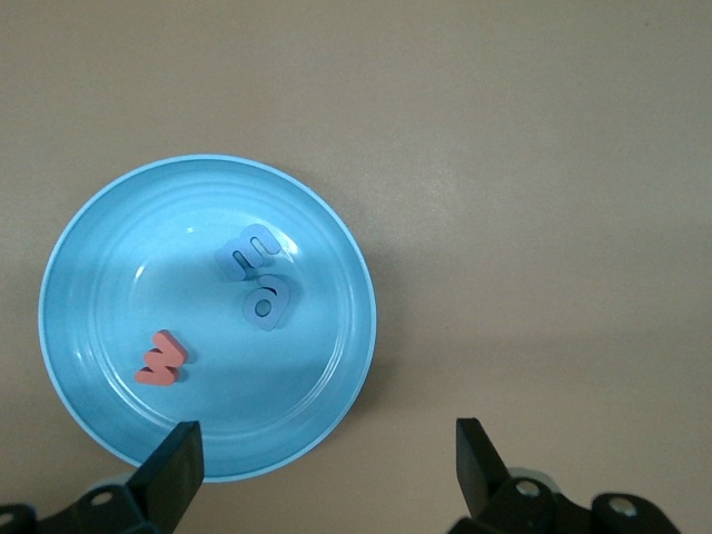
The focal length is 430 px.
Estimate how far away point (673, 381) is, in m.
0.302
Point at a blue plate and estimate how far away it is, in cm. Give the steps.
Location: (135, 269)
Endpoints: (43, 280), (371, 351)
Size in pixels = sqrt((371 - 43)^2 + (351 - 280)^2) = 336 px
Real size ≈ 19.6 cm
Depth = focal length * real size / size in pixels = 430 * 19.6 / 336 = 25.1 cm
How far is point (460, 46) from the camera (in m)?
0.280
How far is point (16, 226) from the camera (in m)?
0.268
